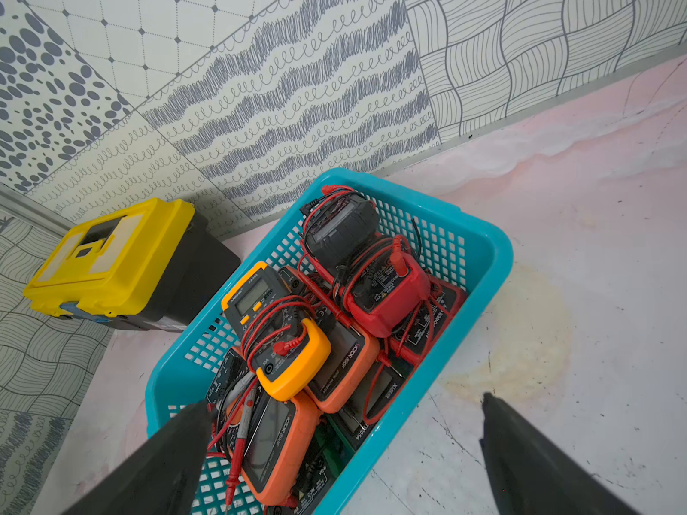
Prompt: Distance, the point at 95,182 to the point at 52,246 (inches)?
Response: Roughly 8.4 in.

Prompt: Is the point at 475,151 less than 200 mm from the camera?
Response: No.

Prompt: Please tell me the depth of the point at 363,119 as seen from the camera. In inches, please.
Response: Roughly 17.9 in.

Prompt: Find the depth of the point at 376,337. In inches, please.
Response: Roughly 11.2 in.

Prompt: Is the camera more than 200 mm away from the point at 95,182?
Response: Yes.

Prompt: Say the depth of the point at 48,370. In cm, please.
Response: Roughly 58.5 cm.

